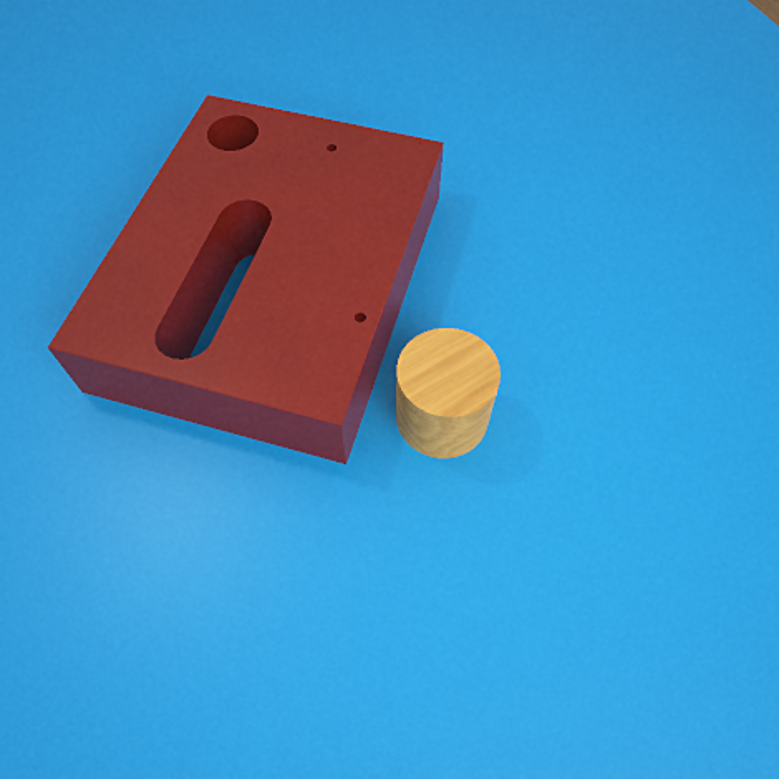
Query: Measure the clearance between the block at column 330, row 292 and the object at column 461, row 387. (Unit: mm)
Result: 14
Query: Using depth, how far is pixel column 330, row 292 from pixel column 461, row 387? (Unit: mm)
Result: 75
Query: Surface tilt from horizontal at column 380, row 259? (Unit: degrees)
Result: 0
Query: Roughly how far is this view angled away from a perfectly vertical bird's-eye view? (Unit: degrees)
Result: 29
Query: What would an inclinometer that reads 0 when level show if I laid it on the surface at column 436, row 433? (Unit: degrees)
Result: 90
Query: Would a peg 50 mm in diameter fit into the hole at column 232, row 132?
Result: no
